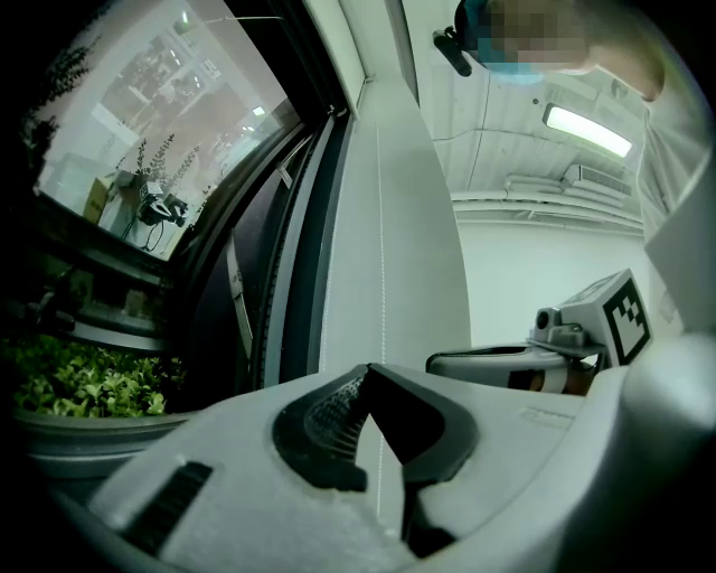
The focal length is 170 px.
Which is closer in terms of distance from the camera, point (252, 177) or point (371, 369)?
point (371, 369)

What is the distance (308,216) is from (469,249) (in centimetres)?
189.4

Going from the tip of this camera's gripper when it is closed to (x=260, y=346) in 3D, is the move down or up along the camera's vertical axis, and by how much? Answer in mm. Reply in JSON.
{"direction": "down", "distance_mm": 32}

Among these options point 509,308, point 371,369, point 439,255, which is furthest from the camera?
point 509,308

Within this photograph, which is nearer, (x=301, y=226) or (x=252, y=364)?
(x=252, y=364)

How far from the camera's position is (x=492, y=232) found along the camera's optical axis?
1.618 m

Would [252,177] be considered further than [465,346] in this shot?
Yes

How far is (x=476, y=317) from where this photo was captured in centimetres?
148.7

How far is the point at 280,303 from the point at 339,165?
1.088 feet

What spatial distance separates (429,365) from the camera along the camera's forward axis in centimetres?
13.3

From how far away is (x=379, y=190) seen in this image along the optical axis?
0.315 meters

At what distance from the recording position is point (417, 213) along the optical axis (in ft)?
0.912

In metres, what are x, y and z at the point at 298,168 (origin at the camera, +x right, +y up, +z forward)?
(-0.135, 0.250, 0.304)

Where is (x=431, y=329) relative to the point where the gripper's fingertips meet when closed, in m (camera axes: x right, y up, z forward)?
(0.089, -0.008, 0.110)

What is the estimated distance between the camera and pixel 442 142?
1.150 m

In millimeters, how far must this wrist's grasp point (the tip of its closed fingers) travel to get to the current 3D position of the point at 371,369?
11

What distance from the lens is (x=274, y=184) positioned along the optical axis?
38.4 centimetres

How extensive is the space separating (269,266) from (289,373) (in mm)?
164

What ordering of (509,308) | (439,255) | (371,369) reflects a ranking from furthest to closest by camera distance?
(509,308) > (439,255) > (371,369)

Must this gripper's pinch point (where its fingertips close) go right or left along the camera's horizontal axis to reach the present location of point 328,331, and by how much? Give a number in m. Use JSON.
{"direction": "left", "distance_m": 0.061}

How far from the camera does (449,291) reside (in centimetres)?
22.8

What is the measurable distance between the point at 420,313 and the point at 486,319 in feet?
5.635

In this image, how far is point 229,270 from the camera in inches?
11.87

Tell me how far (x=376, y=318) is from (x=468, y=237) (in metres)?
1.954

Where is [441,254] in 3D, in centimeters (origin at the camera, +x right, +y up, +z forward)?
(12.4, 4.8, 24.6)

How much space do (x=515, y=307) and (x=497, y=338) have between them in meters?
0.387

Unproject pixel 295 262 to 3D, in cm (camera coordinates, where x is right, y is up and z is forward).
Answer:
(-11.1, 3.9, 27.3)
